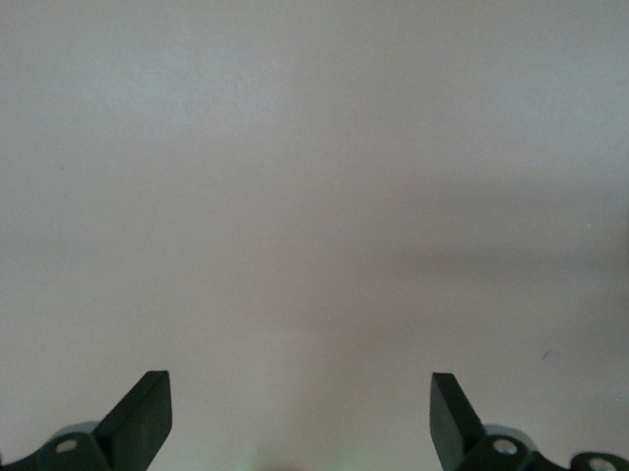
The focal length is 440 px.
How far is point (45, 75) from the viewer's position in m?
0.593

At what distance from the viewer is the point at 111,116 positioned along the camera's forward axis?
601mm

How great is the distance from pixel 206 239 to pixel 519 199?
44.1 cm

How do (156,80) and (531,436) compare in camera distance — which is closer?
(156,80)

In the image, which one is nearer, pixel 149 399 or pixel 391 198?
pixel 149 399

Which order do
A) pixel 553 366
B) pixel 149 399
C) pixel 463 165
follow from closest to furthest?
1. pixel 149 399
2. pixel 463 165
3. pixel 553 366

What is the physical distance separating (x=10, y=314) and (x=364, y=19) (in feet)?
2.177

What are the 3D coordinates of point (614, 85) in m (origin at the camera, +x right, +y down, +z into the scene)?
(0.395, -0.197, 0.562)

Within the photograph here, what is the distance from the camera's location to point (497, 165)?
23.32 inches

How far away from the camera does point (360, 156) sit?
0.596 meters

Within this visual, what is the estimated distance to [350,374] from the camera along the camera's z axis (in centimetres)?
67.2

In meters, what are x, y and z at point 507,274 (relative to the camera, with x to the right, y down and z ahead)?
(0.278, 0.057, 0.626)

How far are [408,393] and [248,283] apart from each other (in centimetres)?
29.7

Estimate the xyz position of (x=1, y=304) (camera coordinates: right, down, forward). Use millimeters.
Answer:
(-468, 103, 671)

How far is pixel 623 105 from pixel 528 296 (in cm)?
28.8

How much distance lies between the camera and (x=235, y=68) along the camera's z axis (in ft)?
1.899

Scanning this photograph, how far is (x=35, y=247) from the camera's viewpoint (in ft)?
2.128

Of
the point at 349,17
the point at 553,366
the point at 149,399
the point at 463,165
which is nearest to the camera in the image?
the point at 149,399

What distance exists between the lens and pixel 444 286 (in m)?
0.634

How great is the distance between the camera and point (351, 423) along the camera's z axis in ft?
2.269

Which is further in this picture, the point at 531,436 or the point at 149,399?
the point at 531,436

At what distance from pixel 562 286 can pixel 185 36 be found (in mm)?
625

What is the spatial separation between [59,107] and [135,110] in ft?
0.337
